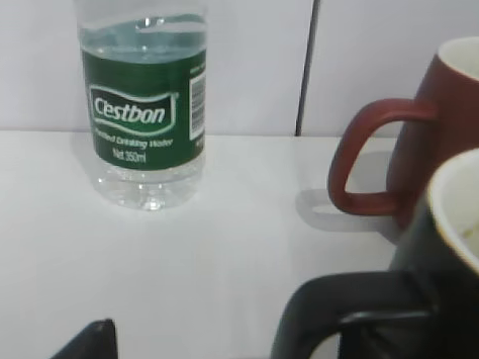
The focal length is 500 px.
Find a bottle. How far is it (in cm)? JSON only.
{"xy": [140, 41], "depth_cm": 20.7}
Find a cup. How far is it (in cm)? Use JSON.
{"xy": [475, 101], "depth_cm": 19.2}
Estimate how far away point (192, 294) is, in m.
0.203
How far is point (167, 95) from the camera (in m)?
0.218
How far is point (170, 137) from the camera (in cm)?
22.8
